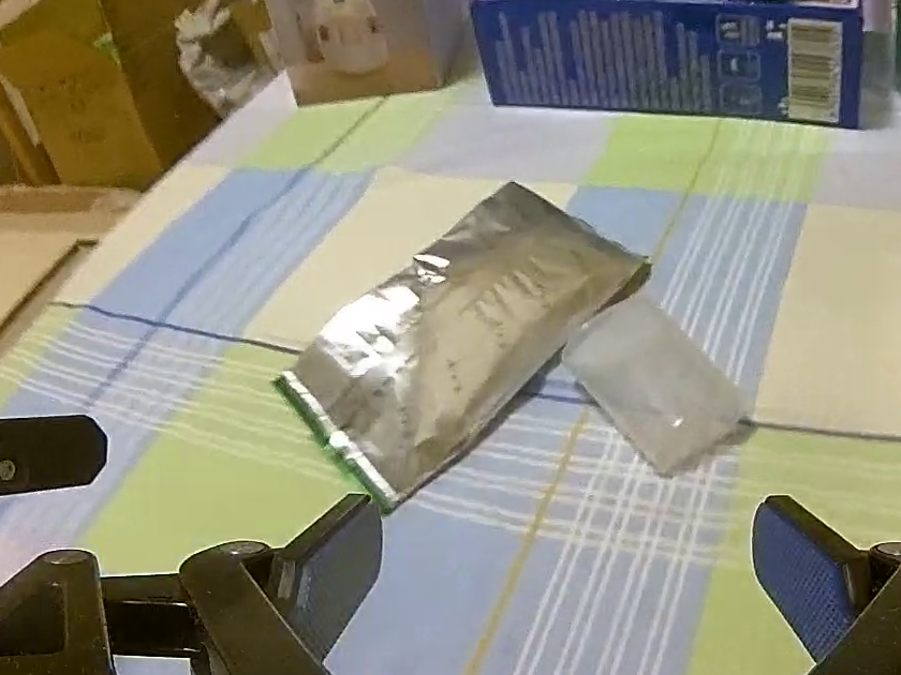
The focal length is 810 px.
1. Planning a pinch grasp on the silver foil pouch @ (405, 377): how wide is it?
Roughly 8.0 centimeters
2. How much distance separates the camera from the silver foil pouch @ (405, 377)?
Roughly 35.7 centimeters
